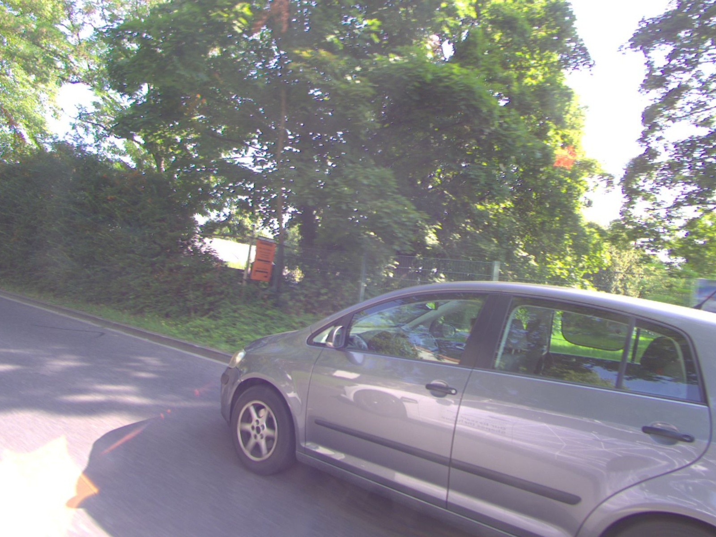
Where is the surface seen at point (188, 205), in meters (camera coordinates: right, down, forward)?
(-3.86, -1.38, 10.31)

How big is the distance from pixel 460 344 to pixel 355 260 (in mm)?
4714

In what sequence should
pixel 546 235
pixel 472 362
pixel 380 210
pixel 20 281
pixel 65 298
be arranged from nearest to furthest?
1. pixel 472 362
2. pixel 380 210
3. pixel 65 298
4. pixel 20 281
5. pixel 546 235

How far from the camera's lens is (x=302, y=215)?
41.0 feet

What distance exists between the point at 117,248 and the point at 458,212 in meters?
7.98

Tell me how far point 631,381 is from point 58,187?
13.6 m

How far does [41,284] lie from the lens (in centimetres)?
1185

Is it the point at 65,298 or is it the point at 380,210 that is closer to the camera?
the point at 380,210

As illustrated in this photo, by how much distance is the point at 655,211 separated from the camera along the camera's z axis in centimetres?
1609

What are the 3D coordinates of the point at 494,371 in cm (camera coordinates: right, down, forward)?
(120, 86, 379)

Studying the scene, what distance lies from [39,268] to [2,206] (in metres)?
2.90

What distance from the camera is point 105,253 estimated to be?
10.5 meters

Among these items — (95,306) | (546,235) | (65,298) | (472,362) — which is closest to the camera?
(472,362)

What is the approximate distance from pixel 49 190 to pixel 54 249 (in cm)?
156

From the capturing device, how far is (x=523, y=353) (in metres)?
2.55

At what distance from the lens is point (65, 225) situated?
11.5m

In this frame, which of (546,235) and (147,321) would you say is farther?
(546,235)

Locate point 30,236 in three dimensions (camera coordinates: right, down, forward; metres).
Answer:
(-8.77, -0.80, 12.21)

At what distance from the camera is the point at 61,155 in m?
11.8

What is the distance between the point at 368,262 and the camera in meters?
8.89

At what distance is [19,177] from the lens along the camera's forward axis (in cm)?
1216

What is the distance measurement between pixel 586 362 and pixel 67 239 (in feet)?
40.4

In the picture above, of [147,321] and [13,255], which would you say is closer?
[147,321]
